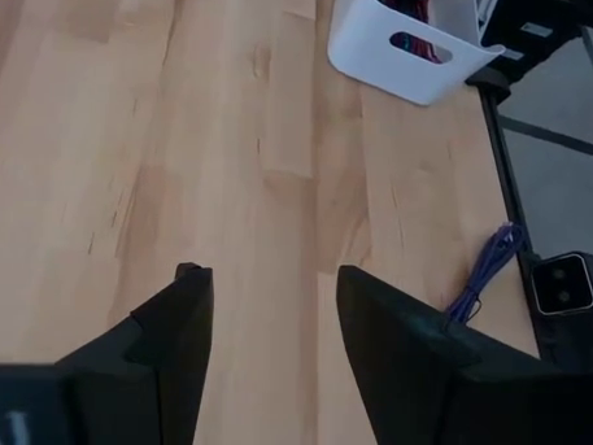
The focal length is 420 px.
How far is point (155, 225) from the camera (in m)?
0.292
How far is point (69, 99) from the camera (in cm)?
31.3
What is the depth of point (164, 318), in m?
0.074
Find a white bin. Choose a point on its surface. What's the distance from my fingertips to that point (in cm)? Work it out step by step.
Where the fingertips would meet: at (283, 289), depth ≈ 11.0 cm
White bin: at (384, 66), depth ≈ 39.7 cm
Forward = object depth − fingertip depth = 39.7 − 11.0 = 28.7 cm
Right of the fingertips ≈ 12.3 cm
Down from the fingertips ≈ -16.0 cm
Distance = √(forward² + right² + down²) = √(28.7² + 12.3² + (-16.0)²) = 35.1 cm
